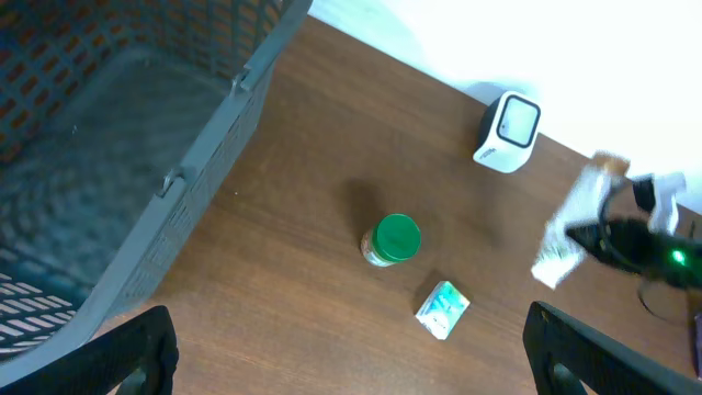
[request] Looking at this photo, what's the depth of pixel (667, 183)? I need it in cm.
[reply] 46.1 cm
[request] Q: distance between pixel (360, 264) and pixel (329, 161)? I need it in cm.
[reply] 17.9 cm
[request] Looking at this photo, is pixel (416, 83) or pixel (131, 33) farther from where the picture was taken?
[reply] pixel (416, 83)
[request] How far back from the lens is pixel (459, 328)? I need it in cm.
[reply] 57.1 cm
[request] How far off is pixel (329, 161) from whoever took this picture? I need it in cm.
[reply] 60.3 cm
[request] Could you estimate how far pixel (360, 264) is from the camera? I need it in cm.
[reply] 56.1 cm
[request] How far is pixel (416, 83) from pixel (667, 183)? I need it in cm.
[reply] 42.9 cm
